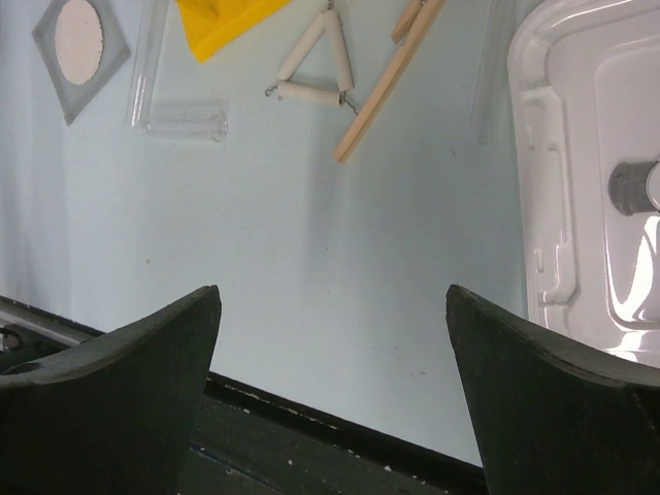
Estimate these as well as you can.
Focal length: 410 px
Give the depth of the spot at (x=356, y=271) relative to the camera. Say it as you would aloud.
thirty centimetres
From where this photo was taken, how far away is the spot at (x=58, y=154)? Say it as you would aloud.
forty-seven centimetres
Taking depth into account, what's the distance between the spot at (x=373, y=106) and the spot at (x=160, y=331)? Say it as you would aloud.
twenty-two centimetres
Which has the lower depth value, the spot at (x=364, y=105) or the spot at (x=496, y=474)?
the spot at (x=496, y=474)
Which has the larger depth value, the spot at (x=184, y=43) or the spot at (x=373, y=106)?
the spot at (x=184, y=43)
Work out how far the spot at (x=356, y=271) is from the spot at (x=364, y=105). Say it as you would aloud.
twelve centimetres
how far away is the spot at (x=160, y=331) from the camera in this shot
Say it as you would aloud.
ten centimetres
